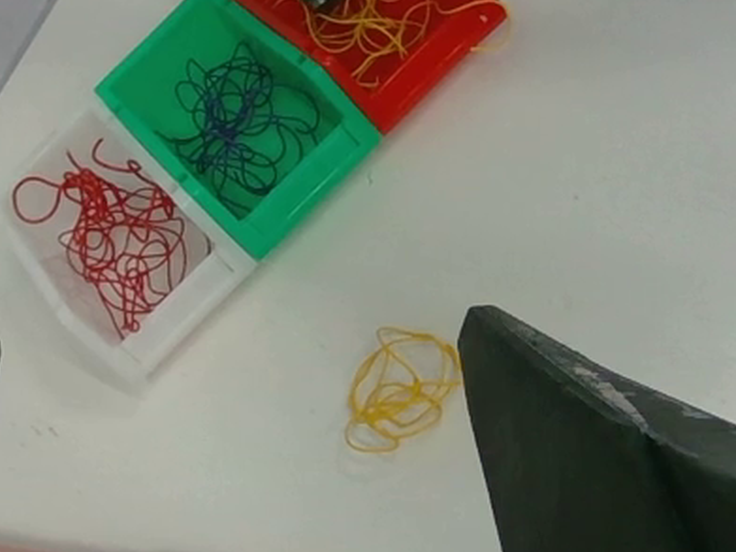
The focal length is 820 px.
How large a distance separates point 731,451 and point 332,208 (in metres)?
0.499

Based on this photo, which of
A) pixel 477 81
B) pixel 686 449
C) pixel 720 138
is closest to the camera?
pixel 686 449

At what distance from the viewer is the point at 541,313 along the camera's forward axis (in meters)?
0.516

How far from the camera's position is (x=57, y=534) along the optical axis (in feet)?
1.815

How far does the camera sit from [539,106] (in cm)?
56.4

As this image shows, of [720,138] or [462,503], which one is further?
[720,138]

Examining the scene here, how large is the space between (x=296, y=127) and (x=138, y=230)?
0.143m

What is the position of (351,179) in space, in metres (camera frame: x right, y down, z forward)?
(-0.014, -0.069, 0.584)

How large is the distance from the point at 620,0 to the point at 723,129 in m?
0.117

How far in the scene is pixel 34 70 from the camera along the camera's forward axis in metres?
0.723

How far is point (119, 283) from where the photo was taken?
1.933 feet

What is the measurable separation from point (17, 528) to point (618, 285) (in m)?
0.437

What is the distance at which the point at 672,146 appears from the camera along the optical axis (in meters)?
0.530

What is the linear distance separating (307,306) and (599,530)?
18.31 inches

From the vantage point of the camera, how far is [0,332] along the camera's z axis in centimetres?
62.7

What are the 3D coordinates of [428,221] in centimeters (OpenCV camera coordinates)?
(3.7, -3.7, 55.7)

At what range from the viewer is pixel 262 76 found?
24.56 inches

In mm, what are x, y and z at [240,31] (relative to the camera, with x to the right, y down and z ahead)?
(-96, -183, 589)

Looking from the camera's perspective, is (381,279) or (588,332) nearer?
(588,332)

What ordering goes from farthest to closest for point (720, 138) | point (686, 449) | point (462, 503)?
point (720, 138), point (462, 503), point (686, 449)

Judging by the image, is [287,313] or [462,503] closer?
[462,503]

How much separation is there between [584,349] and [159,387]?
0.283 meters

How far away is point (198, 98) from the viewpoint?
630mm
